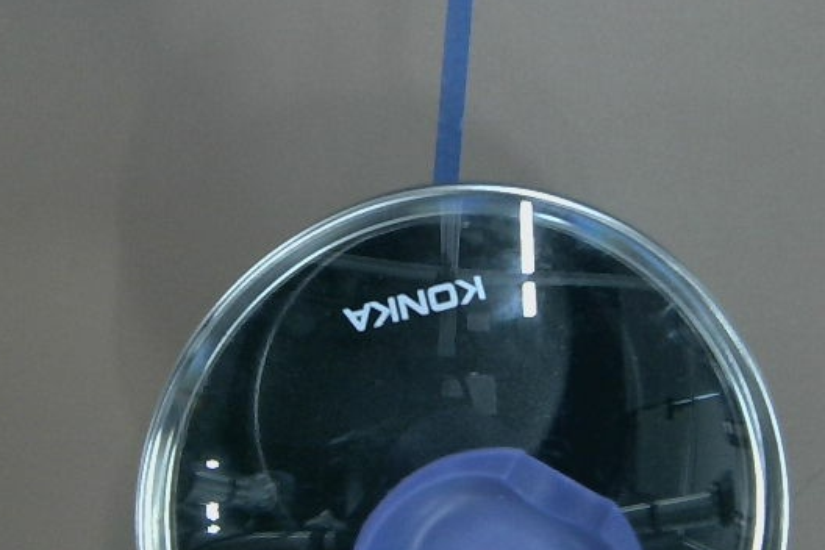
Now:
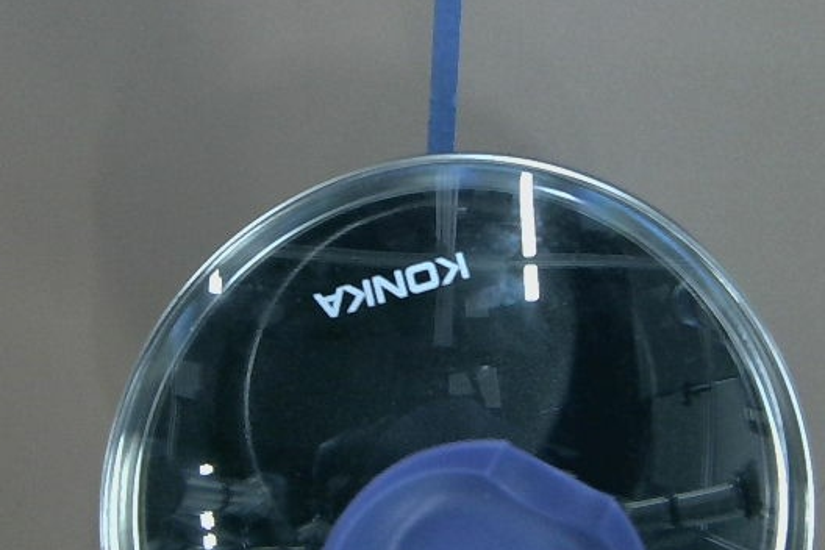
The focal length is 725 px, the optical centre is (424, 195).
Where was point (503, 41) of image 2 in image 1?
[509, 70]
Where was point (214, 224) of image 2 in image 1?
[232, 233]
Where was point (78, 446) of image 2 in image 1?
[96, 440]
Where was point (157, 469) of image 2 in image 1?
[181, 465]
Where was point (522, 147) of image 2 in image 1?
[522, 170]
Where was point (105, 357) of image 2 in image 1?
[124, 356]
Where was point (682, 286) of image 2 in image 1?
[670, 307]
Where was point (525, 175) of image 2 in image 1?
[526, 204]
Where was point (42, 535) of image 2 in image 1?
[58, 524]
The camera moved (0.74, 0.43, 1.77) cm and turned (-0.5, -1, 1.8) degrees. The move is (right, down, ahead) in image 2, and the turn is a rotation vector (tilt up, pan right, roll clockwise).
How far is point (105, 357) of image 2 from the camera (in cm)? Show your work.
Same point in image 1: (124, 356)
Lens distortion: small
Corrected for the turn = (124, 356) rotated by (0.5, 1, -1.8) degrees = (144, 357)
Disparity in x = 144 - 105 = 39 px
Pixels from centre = 144 - 424 = -280 px
Depth = (focal length * move right - pixels from centre * move ahead) / disparity = (725 * 0.74 - (-280) * 1.77) / 39 = (536.5 - (-495.6)) / 39 = 1032.1 / 39 = 26.5 cm
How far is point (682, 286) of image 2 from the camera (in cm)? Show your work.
Same point in image 1: (670, 307)
Lens distortion: small
Corrected for the turn = (670, 307) rotated by (0.5, 1, -1.8) degrees = (687, 293)
Disparity in y = 293 - 286 = 7 px, too small to triangulate
Depth by eye ≈ 22.9 cm
